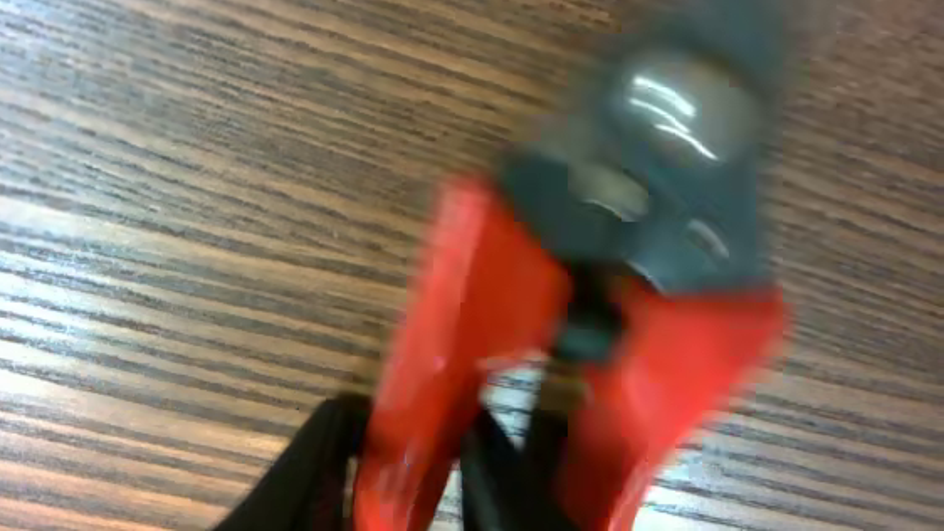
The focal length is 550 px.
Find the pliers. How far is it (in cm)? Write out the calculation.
Position in the image: (595, 264)
Edges: (460, 180), (728, 393)
Span in the image = sqrt((728 - 460)^2 + (393 - 180)^2) = 342 px
Actual span: about 5.5 cm
Distance = focal length * actual span / span in the image = 550 * 5.5 / 342 = 8.8 cm
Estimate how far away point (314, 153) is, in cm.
8.4
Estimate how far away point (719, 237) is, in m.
0.09
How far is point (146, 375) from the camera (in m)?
0.10
